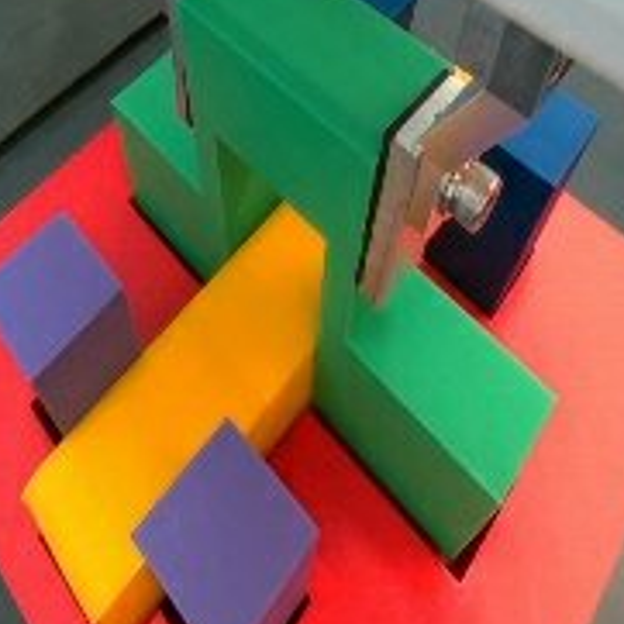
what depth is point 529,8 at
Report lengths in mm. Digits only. 68
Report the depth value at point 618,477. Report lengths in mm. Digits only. 189
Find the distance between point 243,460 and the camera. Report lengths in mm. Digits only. 125
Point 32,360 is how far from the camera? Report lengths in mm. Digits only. 130
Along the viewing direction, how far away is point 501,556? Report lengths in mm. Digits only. 176
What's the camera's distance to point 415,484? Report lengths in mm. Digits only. 171
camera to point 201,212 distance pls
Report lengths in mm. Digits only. 185
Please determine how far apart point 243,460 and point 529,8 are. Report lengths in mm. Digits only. 89
